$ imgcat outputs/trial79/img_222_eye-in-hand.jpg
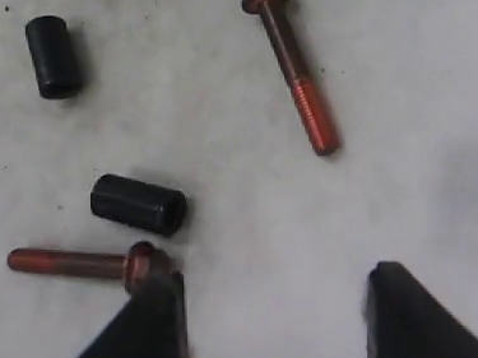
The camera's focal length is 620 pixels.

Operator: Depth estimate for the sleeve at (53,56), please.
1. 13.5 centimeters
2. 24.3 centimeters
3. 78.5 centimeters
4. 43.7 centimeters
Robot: 2.
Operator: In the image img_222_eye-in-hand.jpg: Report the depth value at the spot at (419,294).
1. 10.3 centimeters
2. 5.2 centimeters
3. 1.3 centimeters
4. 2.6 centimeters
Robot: 1.
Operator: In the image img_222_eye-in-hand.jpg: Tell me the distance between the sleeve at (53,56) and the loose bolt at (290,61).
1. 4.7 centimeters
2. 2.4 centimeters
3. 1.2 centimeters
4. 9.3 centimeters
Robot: 4.
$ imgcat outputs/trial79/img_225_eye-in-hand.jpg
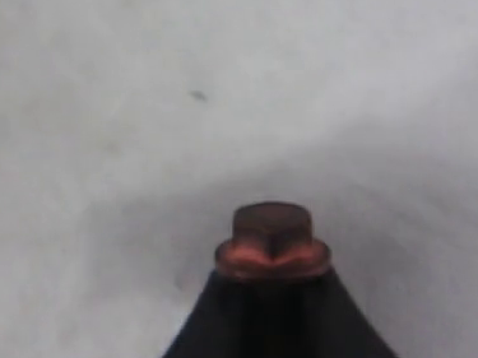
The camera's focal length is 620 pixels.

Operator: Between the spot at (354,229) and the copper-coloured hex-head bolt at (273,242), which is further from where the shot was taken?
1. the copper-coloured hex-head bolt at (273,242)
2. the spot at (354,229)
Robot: 2.
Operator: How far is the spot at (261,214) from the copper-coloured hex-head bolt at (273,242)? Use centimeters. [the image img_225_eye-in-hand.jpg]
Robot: 0.8 centimeters.
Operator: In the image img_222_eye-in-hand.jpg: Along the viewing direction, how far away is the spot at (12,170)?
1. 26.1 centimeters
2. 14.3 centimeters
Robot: 1.
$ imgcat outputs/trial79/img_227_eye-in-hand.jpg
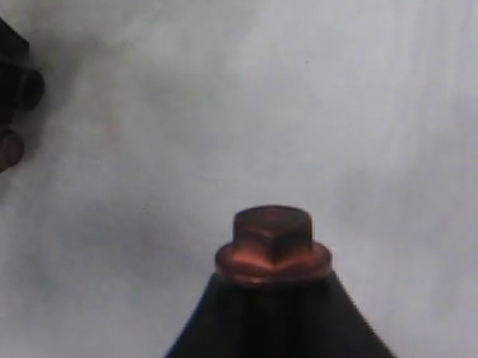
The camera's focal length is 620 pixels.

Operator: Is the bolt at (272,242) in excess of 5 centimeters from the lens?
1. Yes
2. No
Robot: 1.
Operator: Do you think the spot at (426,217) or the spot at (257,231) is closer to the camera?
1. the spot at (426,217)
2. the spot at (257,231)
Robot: 2.
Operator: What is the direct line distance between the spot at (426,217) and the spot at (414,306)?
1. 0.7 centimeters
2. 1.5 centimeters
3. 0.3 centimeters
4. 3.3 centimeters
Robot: 4.
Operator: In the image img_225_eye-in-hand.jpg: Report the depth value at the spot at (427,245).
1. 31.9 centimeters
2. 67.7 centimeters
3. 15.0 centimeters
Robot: 3.
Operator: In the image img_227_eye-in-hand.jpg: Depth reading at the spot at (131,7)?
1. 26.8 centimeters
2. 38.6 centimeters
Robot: 1.
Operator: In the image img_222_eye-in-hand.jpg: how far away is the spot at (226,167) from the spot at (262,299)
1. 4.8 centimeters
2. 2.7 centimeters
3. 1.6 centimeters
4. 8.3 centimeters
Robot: 1.
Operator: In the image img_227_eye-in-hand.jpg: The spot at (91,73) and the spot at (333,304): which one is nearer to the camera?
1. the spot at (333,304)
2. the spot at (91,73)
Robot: 1.
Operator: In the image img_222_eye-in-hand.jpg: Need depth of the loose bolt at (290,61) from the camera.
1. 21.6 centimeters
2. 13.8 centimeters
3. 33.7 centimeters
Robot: 1.
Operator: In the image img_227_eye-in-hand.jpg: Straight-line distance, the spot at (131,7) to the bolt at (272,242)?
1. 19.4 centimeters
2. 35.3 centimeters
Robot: 1.
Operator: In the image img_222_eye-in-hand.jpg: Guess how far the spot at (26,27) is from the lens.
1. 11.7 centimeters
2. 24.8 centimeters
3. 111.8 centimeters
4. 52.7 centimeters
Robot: 2.
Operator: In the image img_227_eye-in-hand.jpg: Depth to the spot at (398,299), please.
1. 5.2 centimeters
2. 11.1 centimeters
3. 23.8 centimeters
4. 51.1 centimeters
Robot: 3.
